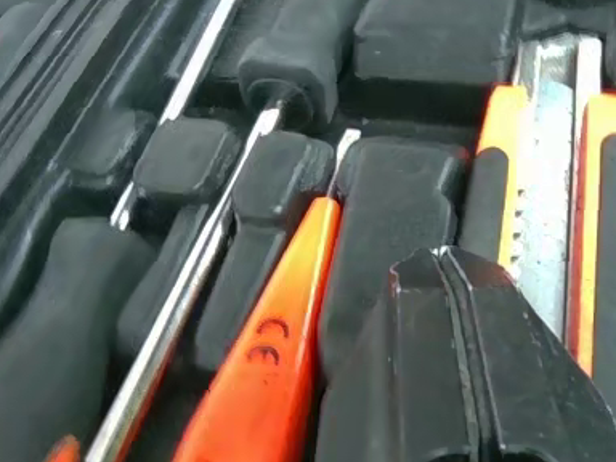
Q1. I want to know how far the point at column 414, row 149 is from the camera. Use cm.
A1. 11.9 centimeters

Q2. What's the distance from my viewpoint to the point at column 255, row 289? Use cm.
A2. 11.5 centimeters

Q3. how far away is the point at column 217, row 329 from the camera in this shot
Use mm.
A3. 113 millimeters

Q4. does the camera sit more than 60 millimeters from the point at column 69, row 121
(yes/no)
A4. yes

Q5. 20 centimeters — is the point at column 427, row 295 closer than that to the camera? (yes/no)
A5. yes

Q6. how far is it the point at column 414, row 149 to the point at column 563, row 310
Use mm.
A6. 41 millimeters

